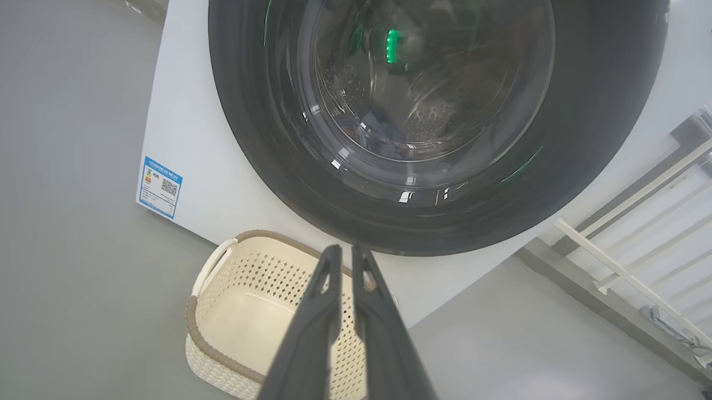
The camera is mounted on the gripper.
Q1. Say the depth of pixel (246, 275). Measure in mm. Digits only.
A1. 560

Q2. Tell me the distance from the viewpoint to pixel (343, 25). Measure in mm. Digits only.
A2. 401

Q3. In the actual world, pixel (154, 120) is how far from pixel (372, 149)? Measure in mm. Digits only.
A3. 372

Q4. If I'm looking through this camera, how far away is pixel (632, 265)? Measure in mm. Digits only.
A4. 1211

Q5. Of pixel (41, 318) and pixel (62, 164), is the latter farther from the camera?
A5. yes

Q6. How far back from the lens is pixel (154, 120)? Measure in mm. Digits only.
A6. 503

